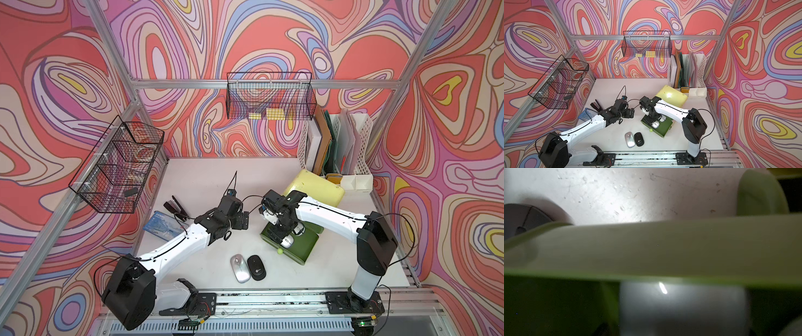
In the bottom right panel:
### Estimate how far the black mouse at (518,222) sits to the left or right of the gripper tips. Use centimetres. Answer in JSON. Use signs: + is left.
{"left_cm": 12.5}

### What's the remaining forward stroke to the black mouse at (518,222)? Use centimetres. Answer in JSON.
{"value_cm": 6.9}

